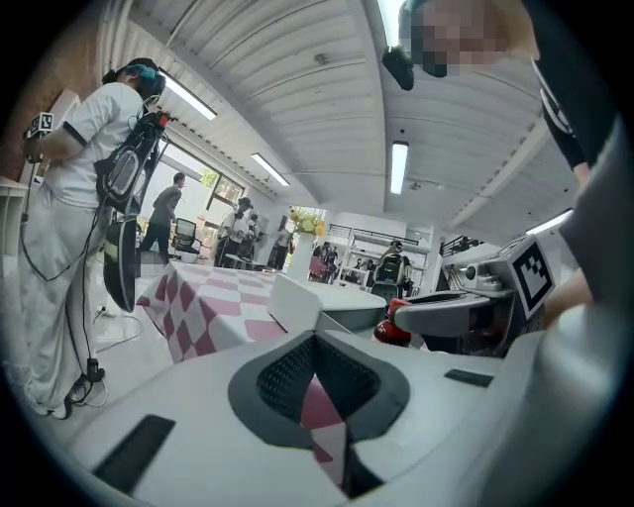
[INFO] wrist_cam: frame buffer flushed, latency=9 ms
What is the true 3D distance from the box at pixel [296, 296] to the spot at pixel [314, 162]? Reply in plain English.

The straight-line distance between the box at pixel [296, 296] and the spot at pixel [314, 162] is 3.47 m.

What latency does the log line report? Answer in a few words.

9 ms

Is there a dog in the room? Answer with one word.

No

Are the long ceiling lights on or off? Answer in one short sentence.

The ceiling lights are on.

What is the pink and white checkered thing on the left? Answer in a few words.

A tablecloth on a table

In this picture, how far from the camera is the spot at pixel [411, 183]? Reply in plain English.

From the lens, the spot at pixel [411, 183] is about 2.61 m away.

